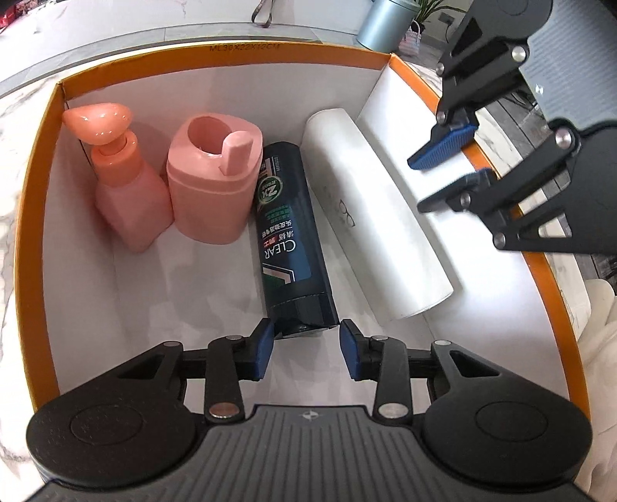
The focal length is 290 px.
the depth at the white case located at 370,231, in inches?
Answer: 7.0 inches, roughly.
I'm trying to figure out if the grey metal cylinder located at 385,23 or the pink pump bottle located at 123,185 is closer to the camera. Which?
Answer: The pink pump bottle is the nearer one.
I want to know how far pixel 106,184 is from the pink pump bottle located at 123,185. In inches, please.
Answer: Straight line: 0.4 inches.
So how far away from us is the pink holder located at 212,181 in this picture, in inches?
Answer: Its depth is about 5.4 inches.
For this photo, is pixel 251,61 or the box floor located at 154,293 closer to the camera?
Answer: Pixel 251,61, it seems.
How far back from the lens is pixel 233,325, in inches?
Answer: I'd say 6.7 inches.
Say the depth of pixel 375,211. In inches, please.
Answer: Approximately 6.9 inches.
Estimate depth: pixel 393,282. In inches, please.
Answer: Approximately 6.8 inches.
